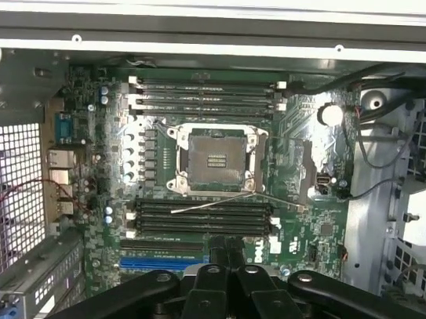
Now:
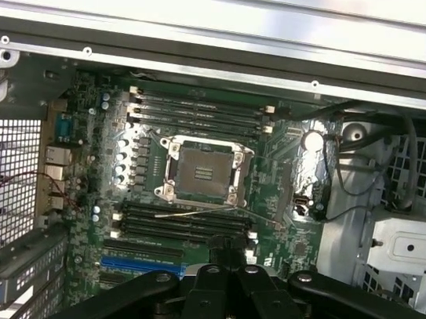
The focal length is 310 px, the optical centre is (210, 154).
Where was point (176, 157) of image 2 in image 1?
[186, 147]
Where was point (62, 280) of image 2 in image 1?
[82, 285]
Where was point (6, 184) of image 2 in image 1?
[10, 195]
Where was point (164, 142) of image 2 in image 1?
[171, 132]
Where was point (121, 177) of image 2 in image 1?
[131, 174]
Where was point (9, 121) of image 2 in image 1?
[4, 128]
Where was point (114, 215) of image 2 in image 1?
[128, 214]
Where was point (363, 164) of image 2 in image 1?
[385, 133]
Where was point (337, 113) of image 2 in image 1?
[355, 81]
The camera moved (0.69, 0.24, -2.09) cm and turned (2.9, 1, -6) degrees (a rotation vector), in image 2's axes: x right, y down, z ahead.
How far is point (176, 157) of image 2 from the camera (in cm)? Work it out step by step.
In image 1: (186, 147)
Lens distortion: small
With the camera's turn undone = (186, 147) rotated by (-2.9, -1, 6) degrees = (181, 160)
Parallax in x = 181 - 176 = 5 px, too small to triangulate
Depth ≈ 33.7 cm
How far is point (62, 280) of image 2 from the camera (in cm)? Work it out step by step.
In image 1: (82, 285)
Lens distortion: small
With the camera's turn undone = (82, 285) rotated by (-2.9, -1, 6) degrees = (58, 290)
Parallax in y = 290 - 280 = 10 px
Pixels from centre = 290 - 154 = 136 px
Depth = (focal length * move down - pixels from centre * move ahead) / parallax = (310 * 0.24 - 136 * (-2.09)) / 10 = (74.4 - (-284.24)) / 10 = 358.64 / 10 = 35.9 cm
